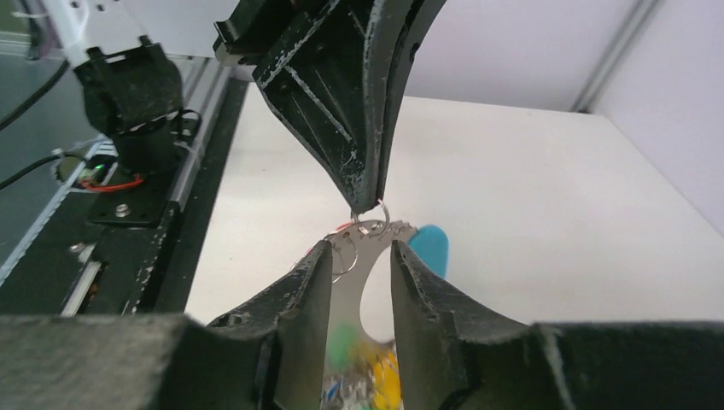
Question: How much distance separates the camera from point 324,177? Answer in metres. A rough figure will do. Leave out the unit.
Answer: 0.49

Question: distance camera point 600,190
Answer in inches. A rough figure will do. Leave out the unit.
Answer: 22

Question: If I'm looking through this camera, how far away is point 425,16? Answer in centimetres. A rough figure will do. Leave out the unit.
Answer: 16

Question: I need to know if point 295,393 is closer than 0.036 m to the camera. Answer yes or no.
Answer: No.

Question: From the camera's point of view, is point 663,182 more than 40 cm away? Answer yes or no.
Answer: Yes.

